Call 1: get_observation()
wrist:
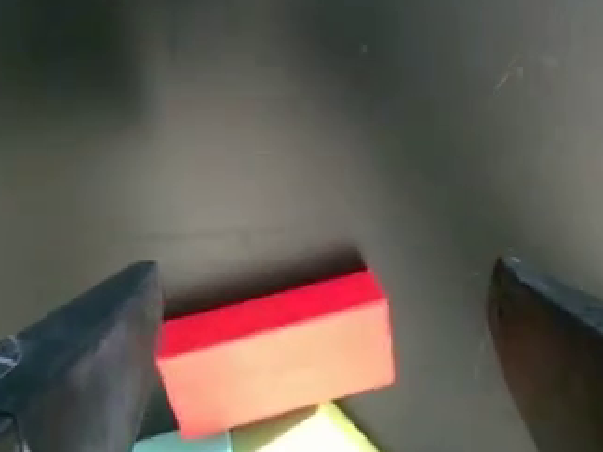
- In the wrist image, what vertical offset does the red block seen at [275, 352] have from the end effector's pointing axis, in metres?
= down 0.036
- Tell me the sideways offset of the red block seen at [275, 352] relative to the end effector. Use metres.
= left 0.013
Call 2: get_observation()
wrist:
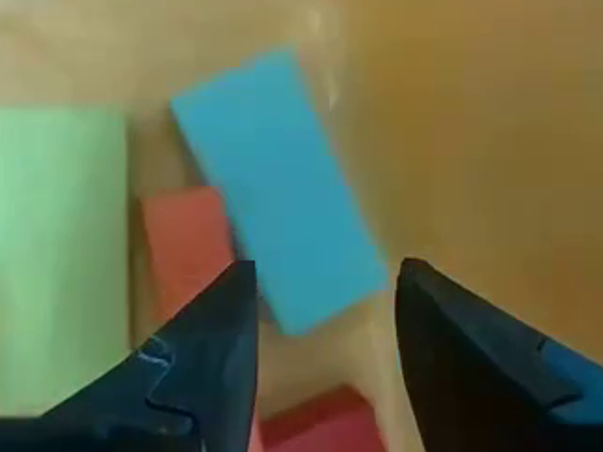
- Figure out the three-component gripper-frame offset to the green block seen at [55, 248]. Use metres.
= left 0.055, up 0.005 and forward 0.010
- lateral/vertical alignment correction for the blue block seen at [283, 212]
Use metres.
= left 0.011 and up 0.009
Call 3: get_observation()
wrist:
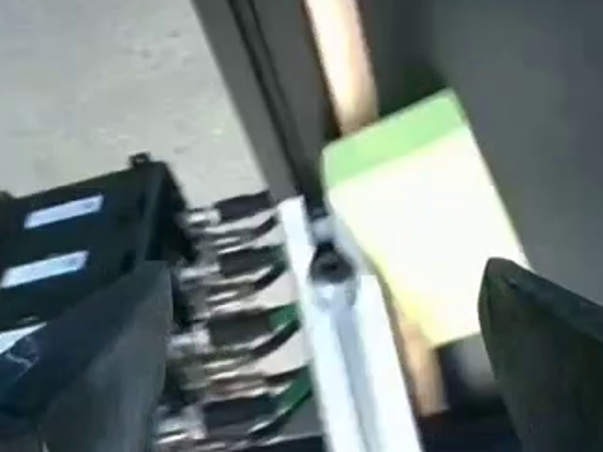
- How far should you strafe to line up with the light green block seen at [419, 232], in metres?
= right 0.017
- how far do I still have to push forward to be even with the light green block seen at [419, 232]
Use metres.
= 0.019
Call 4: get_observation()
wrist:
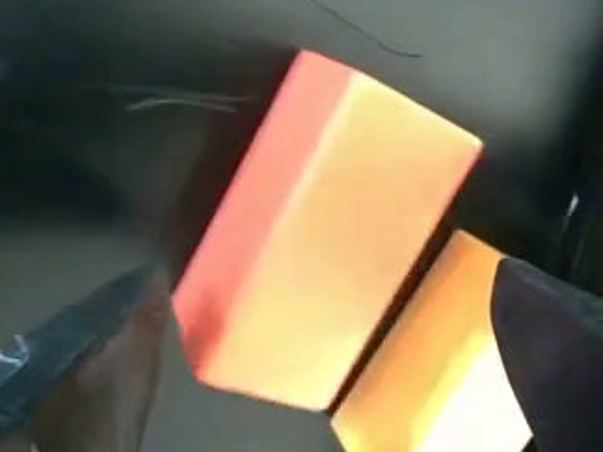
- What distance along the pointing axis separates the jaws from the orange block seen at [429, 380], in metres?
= 0.015
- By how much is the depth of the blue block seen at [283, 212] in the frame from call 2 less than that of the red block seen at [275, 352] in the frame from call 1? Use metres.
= 0.031
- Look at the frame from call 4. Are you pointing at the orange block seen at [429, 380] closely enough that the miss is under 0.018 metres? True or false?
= False.
